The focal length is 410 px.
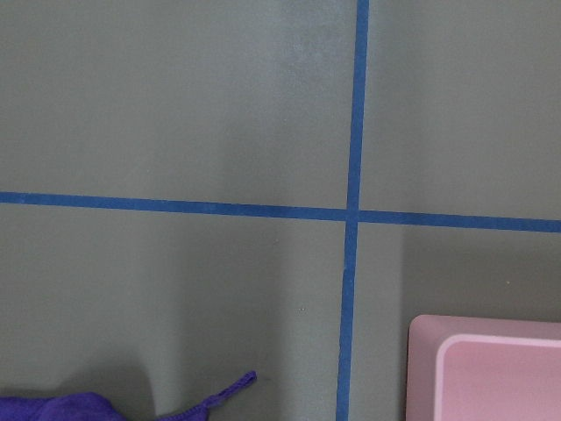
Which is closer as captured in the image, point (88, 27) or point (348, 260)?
point (348, 260)

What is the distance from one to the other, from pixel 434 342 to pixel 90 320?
0.896ft

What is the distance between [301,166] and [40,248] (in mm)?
235

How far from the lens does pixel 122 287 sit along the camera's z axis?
1.125 ft

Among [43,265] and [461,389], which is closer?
[461,389]

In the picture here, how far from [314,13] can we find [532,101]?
0.19m

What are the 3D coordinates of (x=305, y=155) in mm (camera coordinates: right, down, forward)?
(20, -45, 338)

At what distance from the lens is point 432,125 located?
332mm

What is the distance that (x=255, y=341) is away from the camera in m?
0.33

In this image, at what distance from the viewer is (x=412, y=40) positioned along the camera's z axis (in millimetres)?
336

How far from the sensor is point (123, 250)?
0.34 m

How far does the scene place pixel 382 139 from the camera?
33.4cm

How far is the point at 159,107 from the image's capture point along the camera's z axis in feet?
1.14

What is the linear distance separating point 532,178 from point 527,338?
0.15 m

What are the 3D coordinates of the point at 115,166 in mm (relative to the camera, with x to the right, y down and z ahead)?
(-143, -37, 348)

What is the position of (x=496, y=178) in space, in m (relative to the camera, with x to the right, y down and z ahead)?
(0.173, -0.025, 0.327)

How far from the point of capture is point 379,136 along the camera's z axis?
0.33m

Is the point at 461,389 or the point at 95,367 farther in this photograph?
the point at 95,367

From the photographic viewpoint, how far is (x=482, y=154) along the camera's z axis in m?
0.33

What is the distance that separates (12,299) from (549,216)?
1.485 feet

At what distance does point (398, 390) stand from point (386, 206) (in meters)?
0.15
